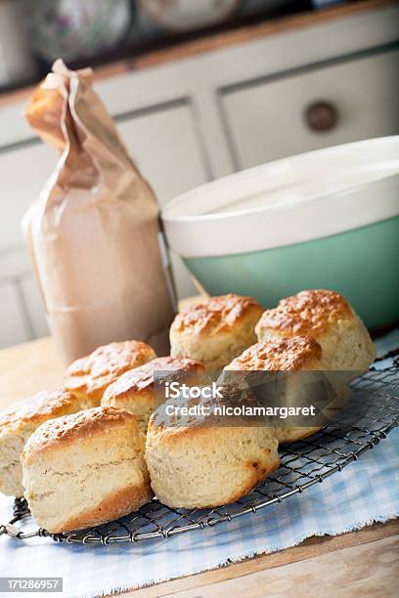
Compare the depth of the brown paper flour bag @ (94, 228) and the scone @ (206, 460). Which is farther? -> brown paper flour bag
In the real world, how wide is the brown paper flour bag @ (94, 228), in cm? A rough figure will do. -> 9
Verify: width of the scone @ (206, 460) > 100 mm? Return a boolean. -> false
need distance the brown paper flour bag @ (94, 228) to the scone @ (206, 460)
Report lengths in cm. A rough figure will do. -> 28
